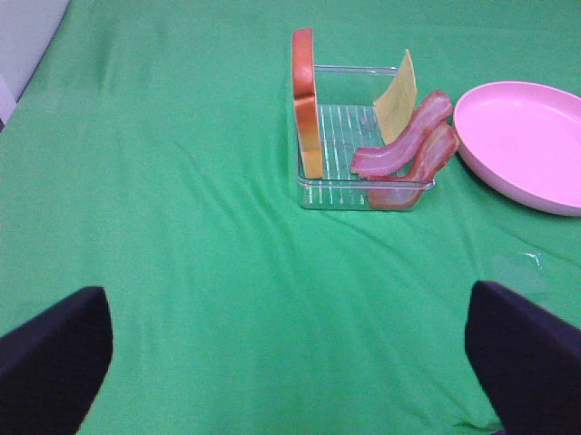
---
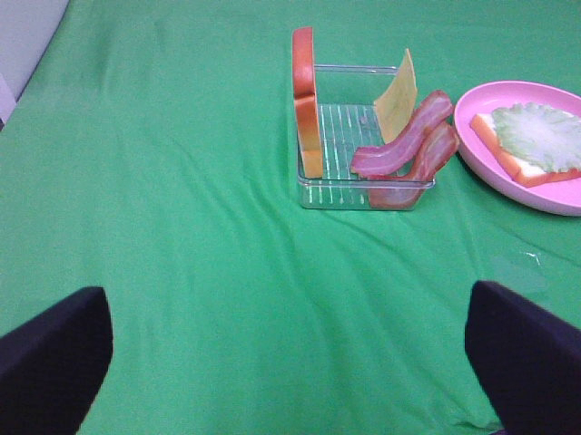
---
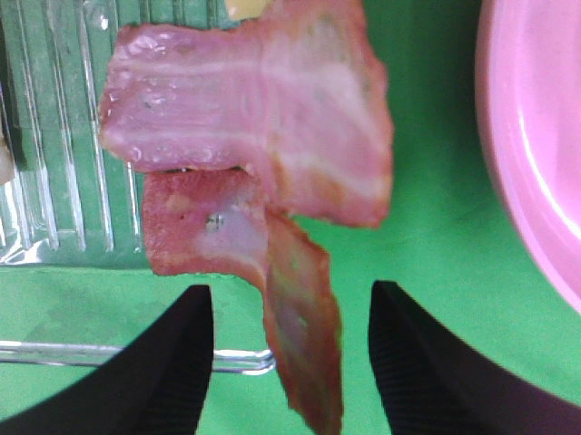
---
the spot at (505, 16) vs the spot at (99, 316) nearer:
The spot at (505, 16)
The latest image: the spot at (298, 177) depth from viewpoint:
9.1 cm
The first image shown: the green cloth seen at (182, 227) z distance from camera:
43.9 cm
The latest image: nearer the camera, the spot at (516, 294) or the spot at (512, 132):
The spot at (512, 132)
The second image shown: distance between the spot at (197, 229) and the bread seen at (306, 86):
17.2 cm
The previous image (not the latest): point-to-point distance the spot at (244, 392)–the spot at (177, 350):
6.4 cm
